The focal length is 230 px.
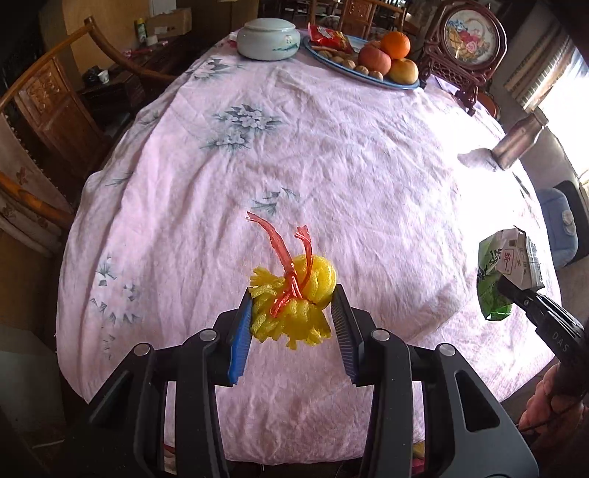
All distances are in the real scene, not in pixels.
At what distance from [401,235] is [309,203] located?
114 millimetres

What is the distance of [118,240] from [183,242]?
0.231ft

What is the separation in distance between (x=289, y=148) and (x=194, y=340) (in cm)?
24.4

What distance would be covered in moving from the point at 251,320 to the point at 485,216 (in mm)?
400

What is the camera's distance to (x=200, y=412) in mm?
43

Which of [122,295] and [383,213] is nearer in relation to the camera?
[122,295]

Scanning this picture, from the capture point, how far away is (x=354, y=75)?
0.37 meters

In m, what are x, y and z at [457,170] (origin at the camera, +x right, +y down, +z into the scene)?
(0.286, -0.115, 0.316)

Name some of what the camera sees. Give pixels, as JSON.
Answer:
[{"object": "yellow foam net", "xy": [295, 294]}]

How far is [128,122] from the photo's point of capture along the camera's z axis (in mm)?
1193

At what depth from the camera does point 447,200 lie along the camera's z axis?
283 millimetres

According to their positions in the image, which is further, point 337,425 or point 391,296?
point 391,296

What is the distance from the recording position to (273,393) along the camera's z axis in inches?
6.19

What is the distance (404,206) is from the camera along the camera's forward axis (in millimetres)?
261

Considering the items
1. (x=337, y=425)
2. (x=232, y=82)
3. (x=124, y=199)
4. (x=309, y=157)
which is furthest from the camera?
(x=232, y=82)

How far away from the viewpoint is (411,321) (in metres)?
0.20

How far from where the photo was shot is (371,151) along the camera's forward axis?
11.44 inches

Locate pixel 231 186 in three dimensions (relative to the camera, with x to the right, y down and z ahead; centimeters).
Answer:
(-6.9, -5.2, 23.3)
